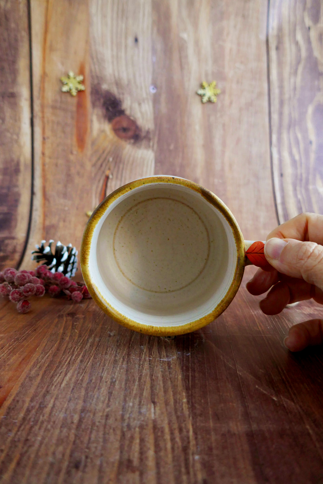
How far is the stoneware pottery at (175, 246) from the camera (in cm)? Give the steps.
Endpoints: (80, 253), (246, 253)
Physical span: about 10.6 cm
Span in pixels = 246 - 80 = 166 px
Focal length: about 340 px
Depth = focal length * physical span / span in pixels = 340 * 10.6 / 166 = 21.7 cm
